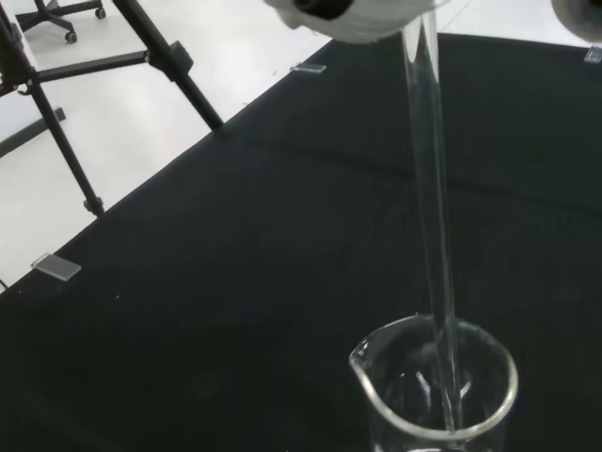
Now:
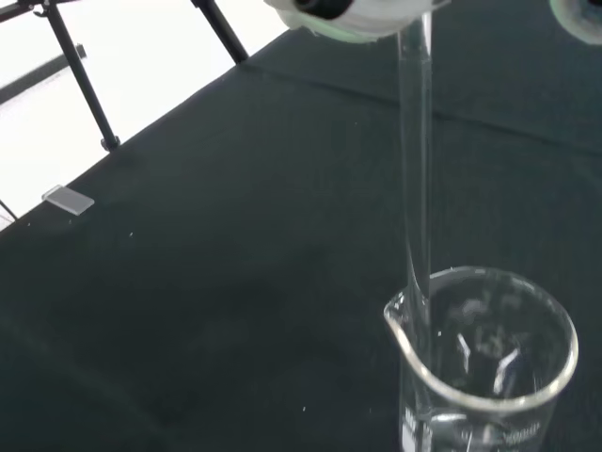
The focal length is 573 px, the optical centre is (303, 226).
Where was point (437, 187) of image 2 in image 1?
[401, 238]
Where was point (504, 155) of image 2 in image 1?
[460, 205]
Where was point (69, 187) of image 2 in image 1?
[56, 255]
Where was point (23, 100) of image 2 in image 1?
[4, 165]
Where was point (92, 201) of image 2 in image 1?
[79, 267]
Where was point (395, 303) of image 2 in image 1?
[359, 350]
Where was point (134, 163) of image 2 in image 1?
[119, 228]
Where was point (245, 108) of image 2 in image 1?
[221, 171]
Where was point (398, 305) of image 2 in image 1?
[362, 351]
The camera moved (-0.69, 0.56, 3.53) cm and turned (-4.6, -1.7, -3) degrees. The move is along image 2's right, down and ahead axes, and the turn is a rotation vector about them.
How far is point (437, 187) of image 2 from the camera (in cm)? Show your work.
Match in image 1: (401, 238)
Lens distortion: small
Corrected for the turn = (401, 238) rotated by (4.6, 1.7, 3) degrees = (419, 198)
Parallax in x = 419 - 437 = -18 px
Pixels from centre = 419 - 303 = 116 px
Depth = (focal length × move right - pixels from centre × move ahead) / parallax = (573 × (-0.69) - 116 × 3.53) / (-18) = (-395.37 - 409.48) / (-18) = -804.85 / (-18) = 44.7 cm
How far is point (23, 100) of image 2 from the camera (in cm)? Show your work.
Match in image 1: (4, 165)
Lens distortion: small
Corrected for the turn = (4, 165) rotated by (4.6, 1.7, 3) degrees = (26, 104)
Parallax in y = 104 - 100 = 4 px, too small to triangulate
Depth ≈ 211.4 cm
